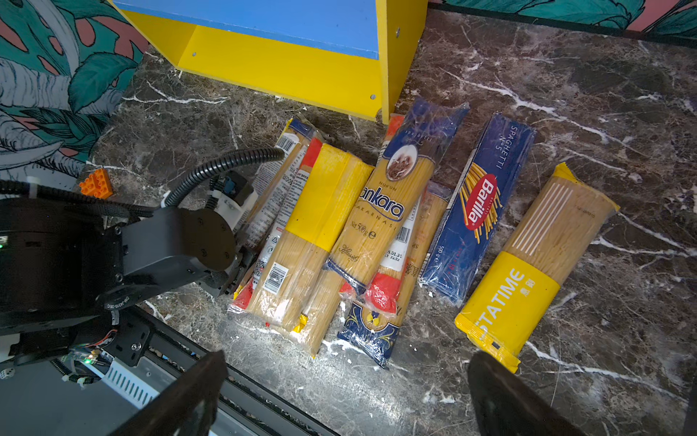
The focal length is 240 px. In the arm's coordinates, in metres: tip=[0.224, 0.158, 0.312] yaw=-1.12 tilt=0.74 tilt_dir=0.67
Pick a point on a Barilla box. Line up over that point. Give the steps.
Barilla box: at (485, 186)
Going straight down, the gripper lands at: (380, 312)
Gap right in the picture ~ 0.155 m
Gap up in the picture ~ 0.160 m
Picture right, in the arm's axes = (cos(yaw), sin(yaw)) = (cos(-1.12), sin(-1.12)) = (0.436, -0.900)
Picture up, in the arm's axes = (-sin(yaw), cos(yaw)) = (0.900, 0.436)
Move = gap right * picture right + gap up * picture up = 0.155 * (0.436, -0.900) + 0.160 * (0.900, 0.436) = (0.212, -0.070) m
Target = tip + move = (0.224, 0.158) + (0.212, -0.070) = (0.436, 0.088) m
Length of the move = sqrt(0.212**2 + (-0.070)**2) = 0.223 m
Lined up before moving (within 0.02 m)? 0.223 >= 0.02, so no
